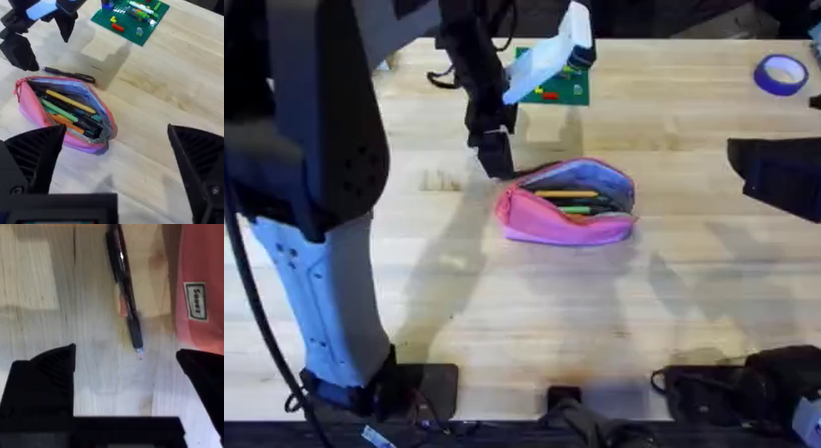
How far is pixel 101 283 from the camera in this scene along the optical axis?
228 millimetres

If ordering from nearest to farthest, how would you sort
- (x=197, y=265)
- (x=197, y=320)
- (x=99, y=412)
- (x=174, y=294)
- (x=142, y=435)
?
(x=142, y=435) < (x=197, y=265) < (x=197, y=320) < (x=174, y=294) < (x=99, y=412)

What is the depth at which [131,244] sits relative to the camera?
8.75 inches

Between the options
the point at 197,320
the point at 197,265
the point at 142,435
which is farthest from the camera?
the point at 197,320

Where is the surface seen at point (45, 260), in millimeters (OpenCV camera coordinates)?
(-62, -71, 207)

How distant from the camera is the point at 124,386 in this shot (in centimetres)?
27.9

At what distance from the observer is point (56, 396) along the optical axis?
0.403ft

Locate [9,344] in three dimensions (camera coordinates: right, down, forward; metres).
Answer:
(-0.108, 0.009, 0.227)

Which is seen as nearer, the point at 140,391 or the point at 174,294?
the point at 174,294

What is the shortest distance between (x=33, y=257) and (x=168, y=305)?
0.147m

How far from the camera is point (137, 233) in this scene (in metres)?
0.220

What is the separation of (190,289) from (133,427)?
150 millimetres

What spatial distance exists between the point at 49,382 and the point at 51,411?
23 mm

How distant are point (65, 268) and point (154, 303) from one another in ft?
0.330

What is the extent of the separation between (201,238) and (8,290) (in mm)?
171

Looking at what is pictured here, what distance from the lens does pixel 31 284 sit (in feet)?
0.693

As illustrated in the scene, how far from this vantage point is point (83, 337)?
9.59 inches

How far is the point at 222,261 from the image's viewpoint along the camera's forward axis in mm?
174

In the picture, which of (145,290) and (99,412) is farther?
(99,412)

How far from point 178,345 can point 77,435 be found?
19.8 cm

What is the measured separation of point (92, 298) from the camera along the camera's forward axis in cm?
23.1

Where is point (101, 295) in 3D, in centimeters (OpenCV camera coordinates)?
(-1.1, -4.1, 23.2)

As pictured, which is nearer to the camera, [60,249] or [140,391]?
[60,249]
